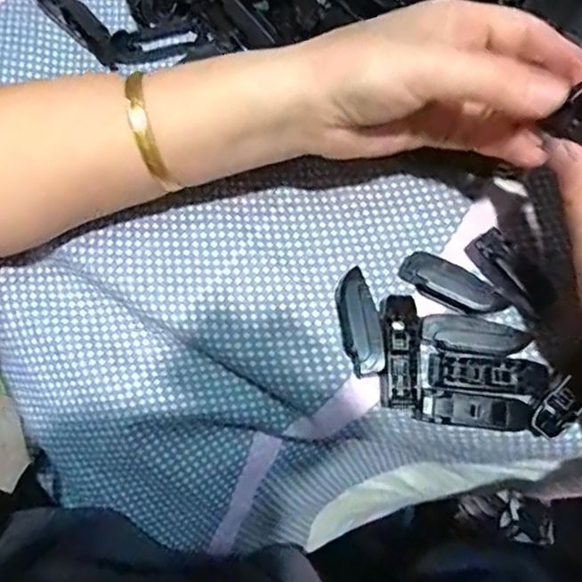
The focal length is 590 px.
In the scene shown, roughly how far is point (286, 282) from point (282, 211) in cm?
4.2

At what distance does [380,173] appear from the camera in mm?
337

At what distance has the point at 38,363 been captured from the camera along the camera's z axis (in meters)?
0.359

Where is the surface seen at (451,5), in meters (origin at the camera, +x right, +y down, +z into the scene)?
(0.067, -0.120, 0.249)

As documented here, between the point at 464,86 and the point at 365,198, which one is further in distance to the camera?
the point at 365,198

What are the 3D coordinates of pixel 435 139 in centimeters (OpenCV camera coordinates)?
(6.7, -7.0, 27.5)

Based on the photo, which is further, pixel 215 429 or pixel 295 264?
pixel 215 429

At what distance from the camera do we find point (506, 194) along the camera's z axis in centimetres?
33.3

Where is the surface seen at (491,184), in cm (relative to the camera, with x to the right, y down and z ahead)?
(11.4, -6.0, 33.5)

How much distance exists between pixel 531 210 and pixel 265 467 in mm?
221

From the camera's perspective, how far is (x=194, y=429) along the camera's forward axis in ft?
1.214

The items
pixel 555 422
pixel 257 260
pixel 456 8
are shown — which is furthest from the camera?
pixel 257 260

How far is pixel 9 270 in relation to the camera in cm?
33.9

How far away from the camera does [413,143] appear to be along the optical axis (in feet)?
0.910

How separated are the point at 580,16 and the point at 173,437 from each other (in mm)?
336

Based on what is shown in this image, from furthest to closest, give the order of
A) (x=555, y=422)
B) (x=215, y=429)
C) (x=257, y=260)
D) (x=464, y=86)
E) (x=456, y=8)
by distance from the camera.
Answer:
(x=215, y=429) → (x=257, y=260) → (x=555, y=422) → (x=456, y=8) → (x=464, y=86)

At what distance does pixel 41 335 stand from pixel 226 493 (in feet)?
0.491

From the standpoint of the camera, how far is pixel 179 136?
0.847ft

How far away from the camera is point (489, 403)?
28.7 cm

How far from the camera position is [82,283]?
0.342 metres

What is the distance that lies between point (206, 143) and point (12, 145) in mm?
89

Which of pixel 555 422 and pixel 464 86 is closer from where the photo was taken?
pixel 464 86

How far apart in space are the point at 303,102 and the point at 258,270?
4.05 inches
